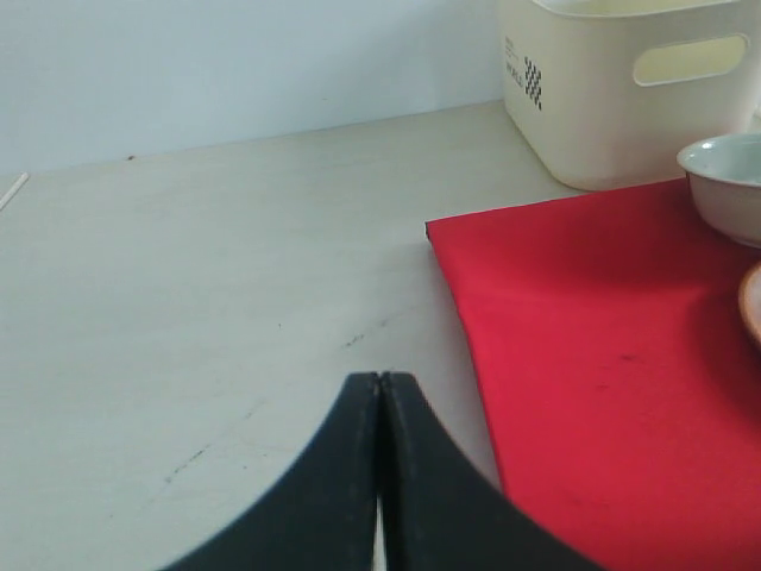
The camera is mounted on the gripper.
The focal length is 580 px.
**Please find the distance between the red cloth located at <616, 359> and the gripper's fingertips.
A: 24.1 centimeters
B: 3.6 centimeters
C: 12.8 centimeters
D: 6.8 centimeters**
A

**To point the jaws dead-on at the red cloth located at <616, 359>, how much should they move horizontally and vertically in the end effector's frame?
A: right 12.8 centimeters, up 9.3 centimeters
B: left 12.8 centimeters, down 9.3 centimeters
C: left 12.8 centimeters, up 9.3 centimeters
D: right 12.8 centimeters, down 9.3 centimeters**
D

